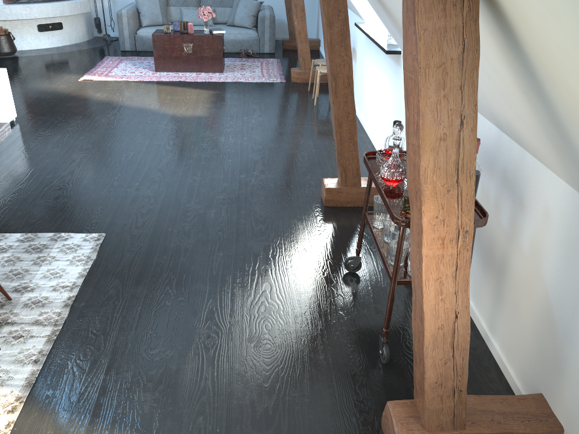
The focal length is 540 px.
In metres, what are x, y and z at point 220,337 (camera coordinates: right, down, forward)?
(-0.33, 0.58, 2.56)

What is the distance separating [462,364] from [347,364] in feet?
2.44

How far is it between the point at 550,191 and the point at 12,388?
2.30m

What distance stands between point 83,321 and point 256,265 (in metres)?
0.98

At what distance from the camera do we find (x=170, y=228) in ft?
11.4

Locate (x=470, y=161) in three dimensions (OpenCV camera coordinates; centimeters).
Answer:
(48, -15, 142)

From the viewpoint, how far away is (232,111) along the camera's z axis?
5784 millimetres

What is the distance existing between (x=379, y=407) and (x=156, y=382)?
95 cm

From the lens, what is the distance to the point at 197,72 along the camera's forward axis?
24.0 ft

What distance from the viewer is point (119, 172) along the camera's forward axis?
4262 millimetres

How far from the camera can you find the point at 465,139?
4.57ft

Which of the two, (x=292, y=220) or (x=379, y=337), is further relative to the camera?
(x=292, y=220)

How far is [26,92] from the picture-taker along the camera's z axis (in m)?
6.22

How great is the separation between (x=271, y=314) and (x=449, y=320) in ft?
3.99

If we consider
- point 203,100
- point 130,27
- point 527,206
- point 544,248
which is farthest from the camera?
point 130,27

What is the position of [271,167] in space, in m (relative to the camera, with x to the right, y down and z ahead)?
(-0.15, -0.41, 4.43)

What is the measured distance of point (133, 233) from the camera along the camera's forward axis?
134 inches

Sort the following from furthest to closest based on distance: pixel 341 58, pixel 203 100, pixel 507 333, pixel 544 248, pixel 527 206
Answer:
pixel 203 100, pixel 341 58, pixel 507 333, pixel 527 206, pixel 544 248

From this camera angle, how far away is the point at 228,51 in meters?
8.54

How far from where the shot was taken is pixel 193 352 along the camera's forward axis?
2464 mm

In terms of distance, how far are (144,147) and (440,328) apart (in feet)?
12.1

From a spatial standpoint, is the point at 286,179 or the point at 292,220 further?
the point at 286,179

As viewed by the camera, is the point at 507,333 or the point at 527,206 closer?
the point at 527,206
